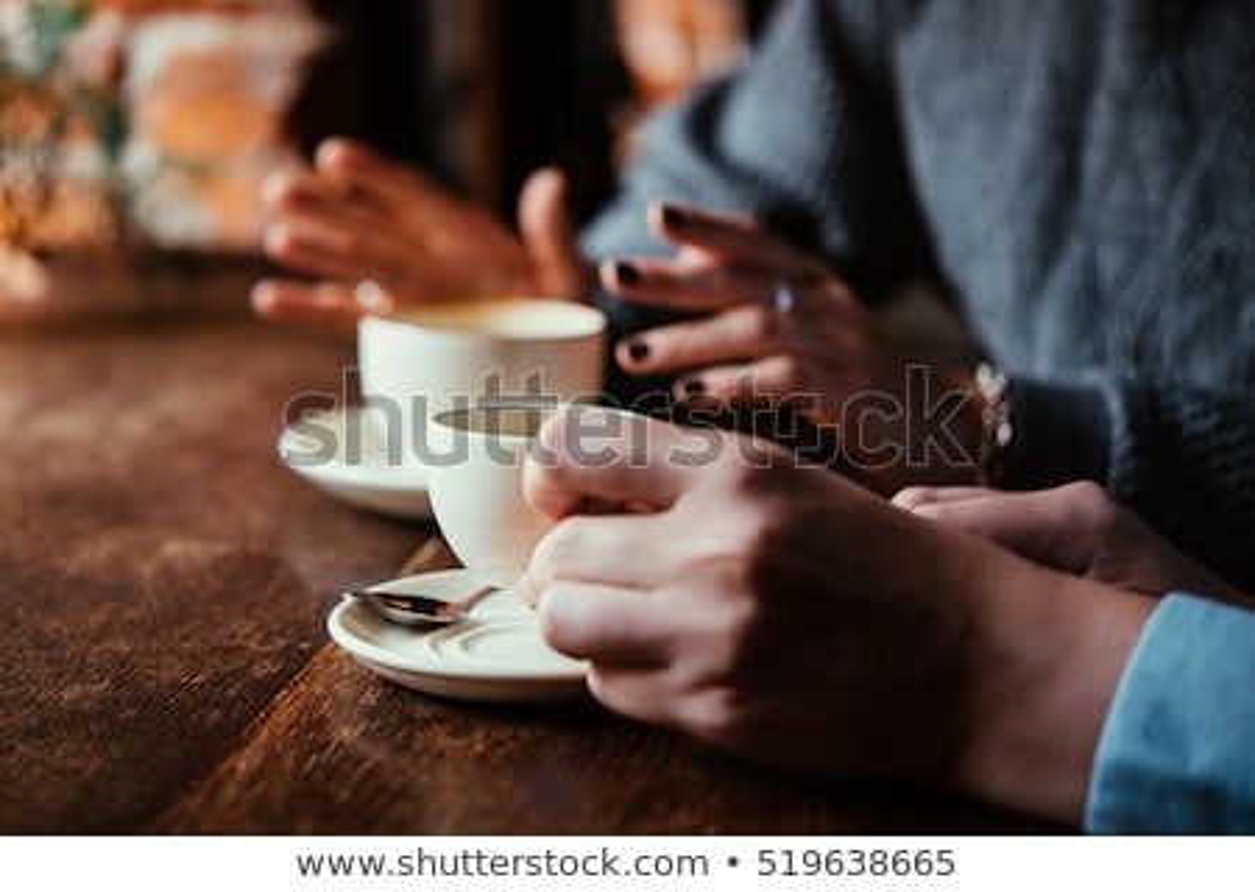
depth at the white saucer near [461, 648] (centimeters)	93.1
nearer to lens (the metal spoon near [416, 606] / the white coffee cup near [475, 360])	metal spoon
